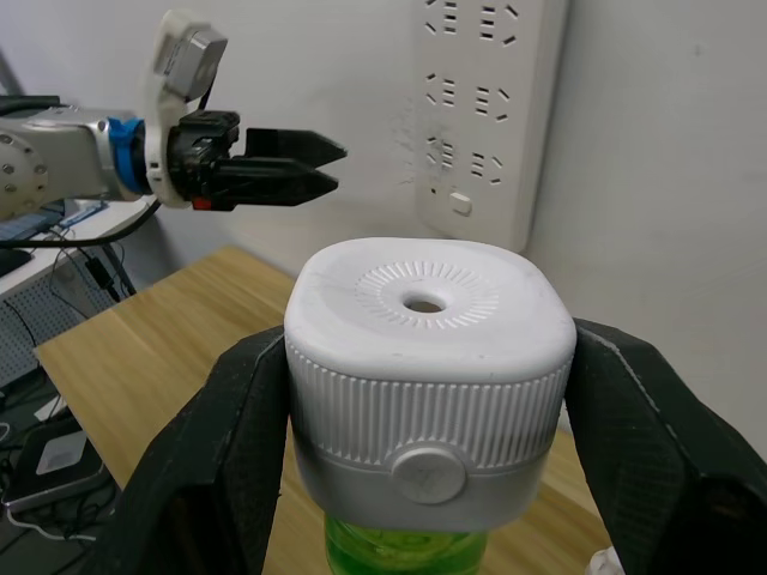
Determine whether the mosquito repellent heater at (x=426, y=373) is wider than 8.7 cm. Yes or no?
No.

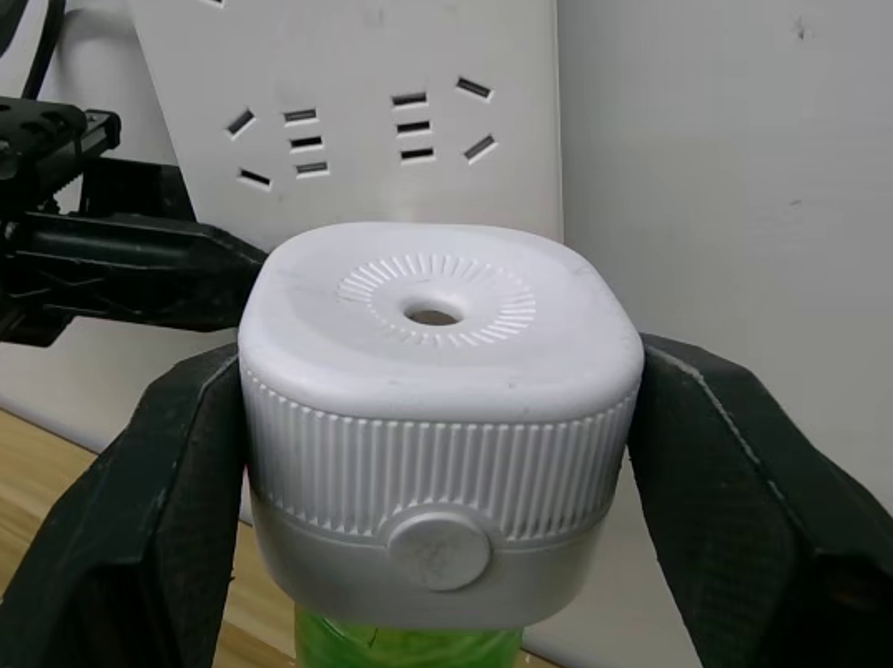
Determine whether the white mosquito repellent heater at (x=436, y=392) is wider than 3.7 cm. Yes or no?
Yes.

